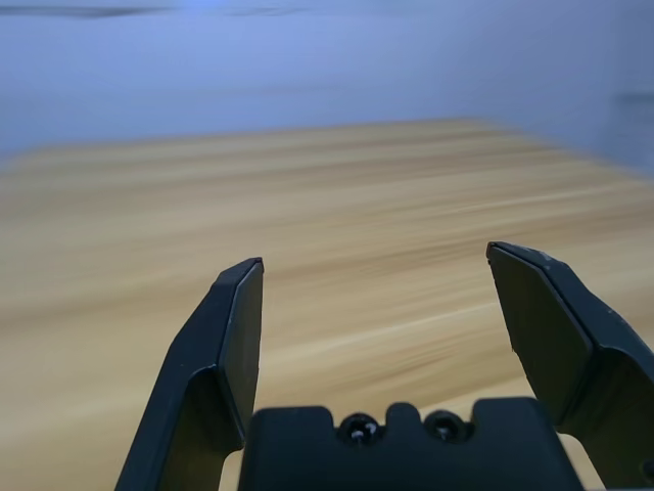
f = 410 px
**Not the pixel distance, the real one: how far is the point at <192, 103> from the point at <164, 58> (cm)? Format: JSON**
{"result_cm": 7.4}

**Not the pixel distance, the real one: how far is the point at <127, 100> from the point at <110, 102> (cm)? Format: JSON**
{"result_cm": 2.3}

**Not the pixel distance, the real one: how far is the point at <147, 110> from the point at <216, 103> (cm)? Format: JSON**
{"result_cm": 10.5}

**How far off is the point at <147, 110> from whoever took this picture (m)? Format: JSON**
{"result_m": 0.631}

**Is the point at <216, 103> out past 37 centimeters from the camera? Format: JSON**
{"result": true}

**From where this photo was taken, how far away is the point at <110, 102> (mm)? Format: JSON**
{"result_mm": 611}

